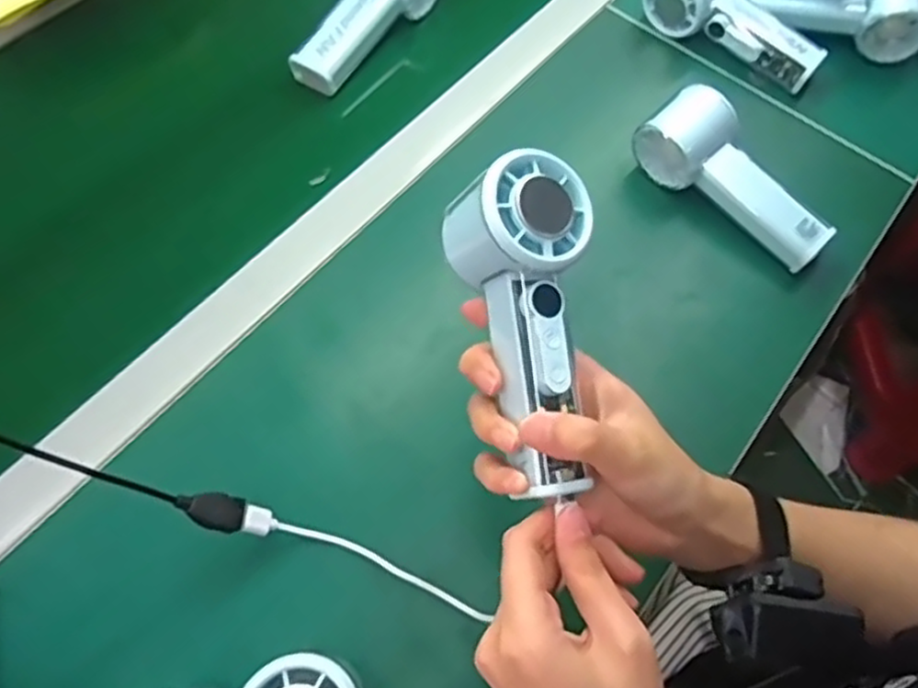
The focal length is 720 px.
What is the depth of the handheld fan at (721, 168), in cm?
51.5
